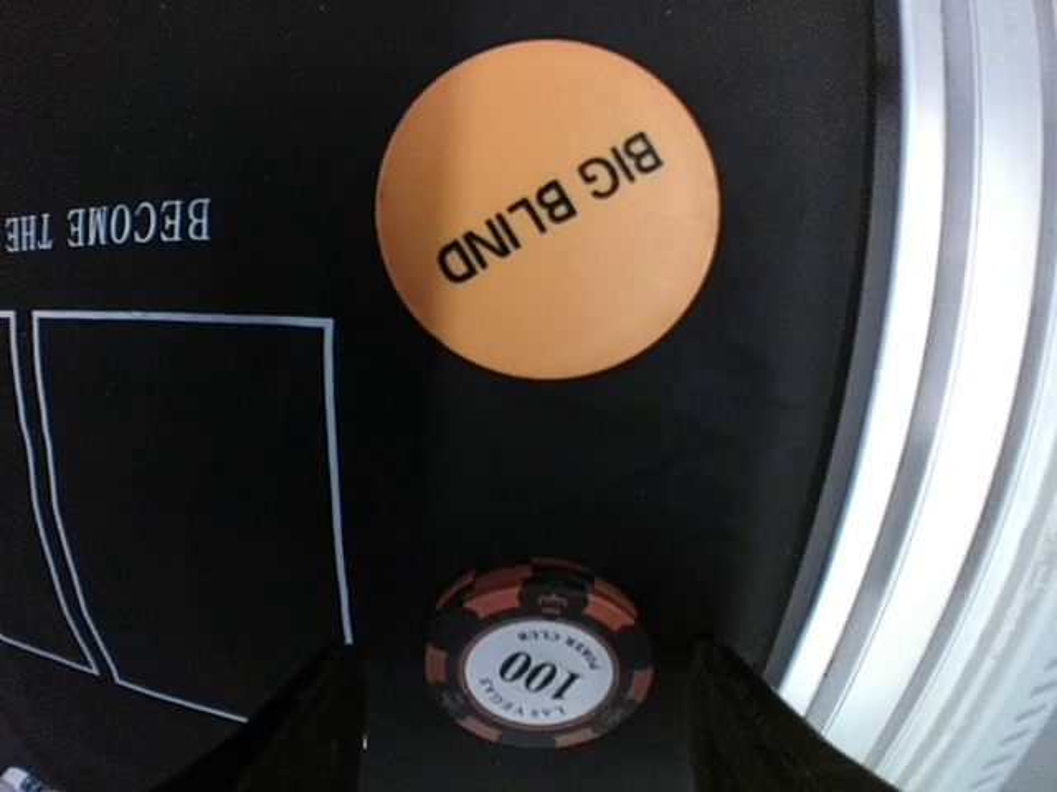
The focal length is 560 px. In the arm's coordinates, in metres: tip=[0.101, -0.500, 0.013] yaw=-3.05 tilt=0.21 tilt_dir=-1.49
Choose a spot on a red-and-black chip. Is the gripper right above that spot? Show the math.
Red-and-black chip: pixel (539, 660)
Going straight down, the gripper lands at: (525, 673)
Error right in the image ~ 0.003 m
Error up in the image ~ 0.007 m
Image right, in the arm's axes = (cos(yaw), sin(yaw)) = (cos(-3.05), sin(-3.05)) = (-0.996, -0.091)
Image up, in the arm's axes = (-sin(yaw), cos(yaw)) = (0.091, -0.996)
Move = error right * image right + error up * image up = 0.003 * (-0.996, -0.091) + 0.007 * (0.091, -0.996) = (-0.002, -0.007) m
New position = tip + move = (0.101, -0.500) + (-0.002, -0.007) = (0.099, -0.507) m
Length of the move = sqrt((-0.002)**2 + (-0.007)**2) = 0.007 m
Lined up (within 0.02 m)? 0.007 < 0.02, so yes
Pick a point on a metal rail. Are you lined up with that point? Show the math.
Metal rail: pixel (958, 330)
Going straight down, the gripper lands at: (525, 673)
Error right in the image ~ 0.080 m
Error up in the image ~ 0.063 m
Image right, in the arm's axes = (cos(yaw), sin(yaw)) = (cos(-3.05), sin(-3.05)) = (-0.996, -0.091)
Image up, in the arm's axes = (-sin(yaw), cos(yaw)) = (0.091, -0.996)
Move = error right * image right + error up * image up = 0.080 * (-0.996, -0.091) + 0.063 * (0.091, -0.996) = (-0.074, -0.070) m
New position = tip + move = (0.101, -0.500) + (-0.074, -0.070) = (0.027, -0.570) m
Length of the move = sqrt((-0.074)**2 + (-0.070)**2) = 0.102 m
Lined up (within 0.02 m)? 0.102 >= 0.02, so no
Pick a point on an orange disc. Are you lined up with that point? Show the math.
Orange disc: pixel (549, 210)
Going straight down, the gripper lands at: (525, 673)
Error right in the image ~ 0.004 m
Error up in the image ~ 0.078 m
Image right, in the arm's axes = (cos(yaw), sin(yaw)) = (cos(-3.05), sin(-3.05)) = (-0.996, -0.091)
Image up, in the arm's axes = (-sin(yaw), cos(yaw)) = (0.091, -0.996)
Move = error right * image right + error up * image up = 0.004 * (-0.996, -0.091) + 0.078 * (0.091, -0.996) = (0.003, -0.078) m
New position = tip + move = (0.101, -0.500) + (0.003, -0.078) = (0.104, -0.578) m
Length of the move = sqrt(0.003**2 + (-0.078)**2) = 0.078 m
Lined up (within 0.02 m)? 0.078 >= 0.02, so no
